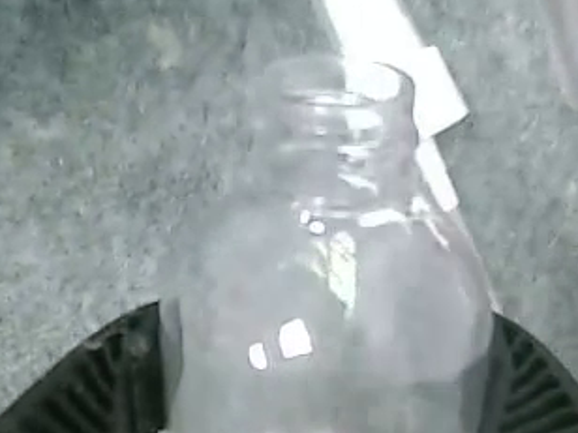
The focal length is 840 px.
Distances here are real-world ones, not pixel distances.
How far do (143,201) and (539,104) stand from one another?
3.85 inches

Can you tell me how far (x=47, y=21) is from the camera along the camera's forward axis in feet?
0.609

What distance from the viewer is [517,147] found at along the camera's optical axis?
205 mm

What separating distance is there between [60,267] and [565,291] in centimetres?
12.2

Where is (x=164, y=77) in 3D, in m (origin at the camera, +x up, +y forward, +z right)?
(0.031, 0.190, -0.028)

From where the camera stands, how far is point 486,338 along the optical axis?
0.125 m

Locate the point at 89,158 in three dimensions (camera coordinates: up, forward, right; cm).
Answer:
(1.3, 19.0, -4.5)

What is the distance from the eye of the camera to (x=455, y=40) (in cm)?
20.0

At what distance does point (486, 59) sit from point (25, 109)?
0.107 meters

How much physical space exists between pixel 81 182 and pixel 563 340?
4.86 inches

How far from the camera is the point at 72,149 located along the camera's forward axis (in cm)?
18.9

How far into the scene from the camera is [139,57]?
18.9 centimetres

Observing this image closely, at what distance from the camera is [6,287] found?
190 millimetres

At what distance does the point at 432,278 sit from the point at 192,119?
86 millimetres

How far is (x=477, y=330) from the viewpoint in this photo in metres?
0.125

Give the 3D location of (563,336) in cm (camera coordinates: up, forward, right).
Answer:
(-3.0, 21.2, 6.9)

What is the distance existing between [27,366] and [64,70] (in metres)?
0.067

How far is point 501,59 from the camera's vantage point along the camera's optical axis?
20.2 cm
